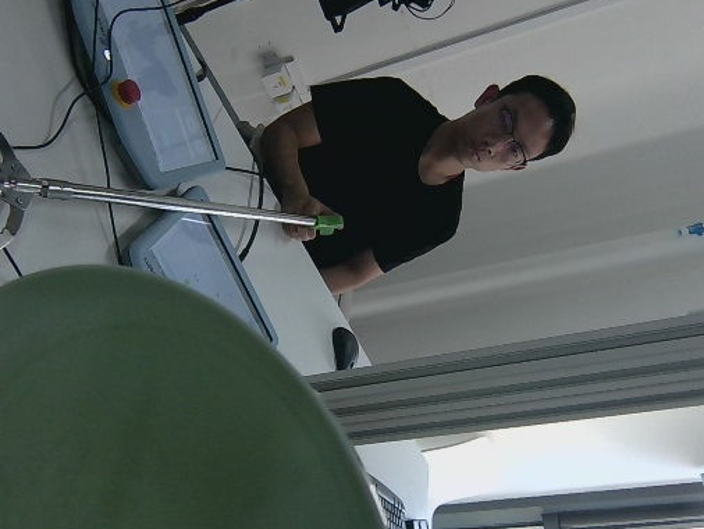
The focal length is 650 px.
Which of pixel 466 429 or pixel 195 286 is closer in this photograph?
pixel 466 429

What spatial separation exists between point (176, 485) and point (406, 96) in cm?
135.6

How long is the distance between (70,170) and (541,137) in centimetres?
95.8

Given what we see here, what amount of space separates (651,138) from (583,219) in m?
0.352

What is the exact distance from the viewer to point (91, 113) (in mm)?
818

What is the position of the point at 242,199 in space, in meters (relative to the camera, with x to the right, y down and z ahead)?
(-0.190, -0.112, 1.129)

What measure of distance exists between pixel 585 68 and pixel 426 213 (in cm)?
98.6

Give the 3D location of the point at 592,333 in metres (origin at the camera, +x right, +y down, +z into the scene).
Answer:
(0.159, 0.046, 0.427)

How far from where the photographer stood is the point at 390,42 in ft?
7.199

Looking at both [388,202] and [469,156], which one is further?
[388,202]

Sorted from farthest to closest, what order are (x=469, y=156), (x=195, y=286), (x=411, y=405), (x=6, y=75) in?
(x=469, y=156), (x=195, y=286), (x=6, y=75), (x=411, y=405)

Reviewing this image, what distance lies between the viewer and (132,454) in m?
0.212

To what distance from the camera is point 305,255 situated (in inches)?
52.15

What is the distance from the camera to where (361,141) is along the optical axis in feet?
4.811

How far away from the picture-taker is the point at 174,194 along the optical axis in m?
0.931

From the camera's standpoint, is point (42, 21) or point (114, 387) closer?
point (114, 387)

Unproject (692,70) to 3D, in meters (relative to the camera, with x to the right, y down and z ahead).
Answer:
(1.084, -0.618, 2.067)

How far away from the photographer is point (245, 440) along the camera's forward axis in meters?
0.198

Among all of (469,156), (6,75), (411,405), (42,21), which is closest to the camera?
(411,405)

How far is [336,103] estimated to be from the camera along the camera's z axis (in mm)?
1463

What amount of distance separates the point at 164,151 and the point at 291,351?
1.462ft

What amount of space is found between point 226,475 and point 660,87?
7.449ft

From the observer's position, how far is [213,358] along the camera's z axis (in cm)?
20.1
